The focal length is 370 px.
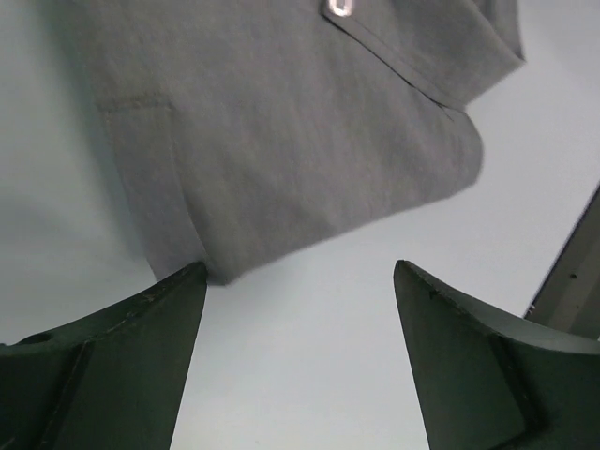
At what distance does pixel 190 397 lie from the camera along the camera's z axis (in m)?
0.201

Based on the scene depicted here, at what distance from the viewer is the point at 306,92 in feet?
0.576

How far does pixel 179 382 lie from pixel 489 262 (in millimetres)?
254

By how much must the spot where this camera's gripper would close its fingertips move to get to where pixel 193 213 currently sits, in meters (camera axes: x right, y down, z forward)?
(-0.046, -0.023, 0.011)

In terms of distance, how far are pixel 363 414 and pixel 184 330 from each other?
0.616 feet

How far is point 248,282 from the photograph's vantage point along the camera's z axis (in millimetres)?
204

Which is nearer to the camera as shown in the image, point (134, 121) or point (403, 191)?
point (134, 121)

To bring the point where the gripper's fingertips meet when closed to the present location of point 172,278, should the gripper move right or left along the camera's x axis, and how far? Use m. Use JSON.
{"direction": "left", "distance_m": 0.041}

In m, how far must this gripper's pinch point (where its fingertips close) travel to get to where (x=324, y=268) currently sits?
0.074

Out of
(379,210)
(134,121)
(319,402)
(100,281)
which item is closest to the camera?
(134,121)

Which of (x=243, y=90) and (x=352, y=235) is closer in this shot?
(x=243, y=90)

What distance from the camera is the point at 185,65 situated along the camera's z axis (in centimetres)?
14.9

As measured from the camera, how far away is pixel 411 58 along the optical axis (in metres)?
0.195

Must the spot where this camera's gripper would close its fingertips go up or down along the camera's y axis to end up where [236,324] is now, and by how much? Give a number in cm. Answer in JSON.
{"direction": "down", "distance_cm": 3.8}

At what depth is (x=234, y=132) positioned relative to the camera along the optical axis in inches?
6.41

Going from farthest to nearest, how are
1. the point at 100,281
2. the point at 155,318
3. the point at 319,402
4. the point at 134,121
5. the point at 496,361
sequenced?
the point at 319,402
the point at 100,281
the point at 134,121
the point at 155,318
the point at 496,361

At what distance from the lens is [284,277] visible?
0.212 meters

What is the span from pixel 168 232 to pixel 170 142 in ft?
0.125

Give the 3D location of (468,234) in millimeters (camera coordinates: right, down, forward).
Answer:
(122, 7, 270)

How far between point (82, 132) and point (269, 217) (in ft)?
0.293

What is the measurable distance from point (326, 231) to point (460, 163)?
0.099m

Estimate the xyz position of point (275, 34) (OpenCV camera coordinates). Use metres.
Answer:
(-0.012, -0.085, 0.163)

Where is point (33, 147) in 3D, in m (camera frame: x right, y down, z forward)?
(-0.112, -0.032, 0.152)

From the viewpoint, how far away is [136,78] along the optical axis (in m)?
0.142

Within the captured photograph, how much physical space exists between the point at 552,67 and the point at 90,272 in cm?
33.6

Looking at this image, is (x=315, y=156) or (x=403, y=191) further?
(x=403, y=191)

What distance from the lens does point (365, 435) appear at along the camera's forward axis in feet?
0.862
